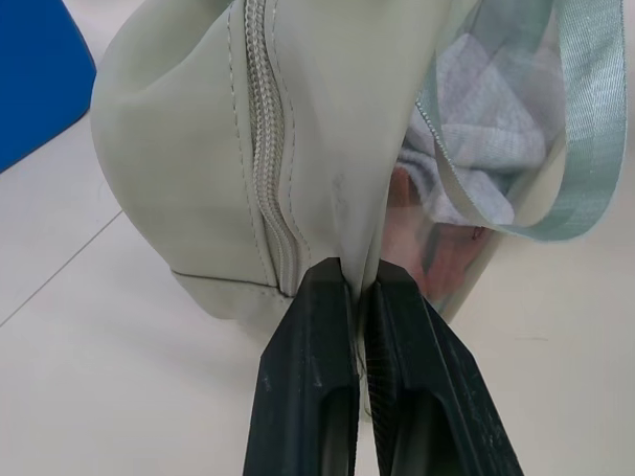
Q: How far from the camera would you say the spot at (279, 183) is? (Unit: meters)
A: 0.102 meters
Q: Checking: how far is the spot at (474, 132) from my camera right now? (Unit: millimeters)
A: 198 millimeters
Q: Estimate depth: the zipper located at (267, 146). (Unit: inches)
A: 3.8 inches
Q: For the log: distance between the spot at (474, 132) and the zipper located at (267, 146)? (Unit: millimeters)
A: 137 millimeters
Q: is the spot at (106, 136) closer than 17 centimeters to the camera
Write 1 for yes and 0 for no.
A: 1
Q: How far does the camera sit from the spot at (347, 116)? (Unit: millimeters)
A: 78 millimeters
